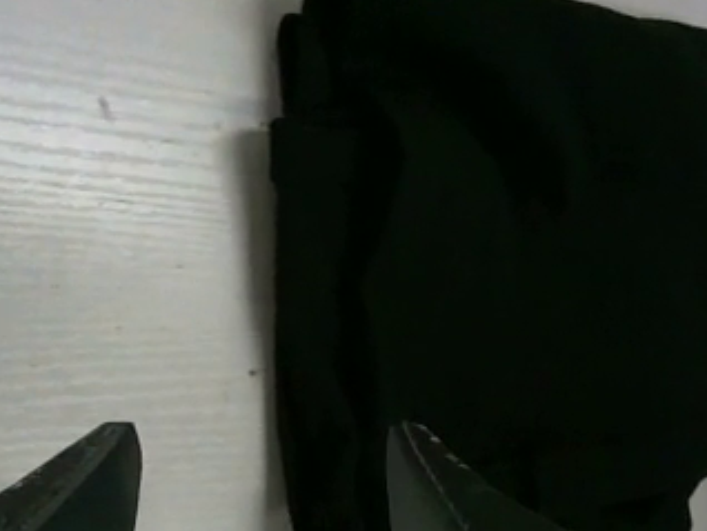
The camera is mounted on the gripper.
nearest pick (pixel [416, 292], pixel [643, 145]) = pixel [416, 292]
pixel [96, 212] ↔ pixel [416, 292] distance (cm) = 8.7
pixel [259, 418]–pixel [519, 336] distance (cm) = 8.8
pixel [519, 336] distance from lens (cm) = 26.4
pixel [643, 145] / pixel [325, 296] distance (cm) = 14.0
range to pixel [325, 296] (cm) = 22.1
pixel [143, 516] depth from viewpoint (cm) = 19.6
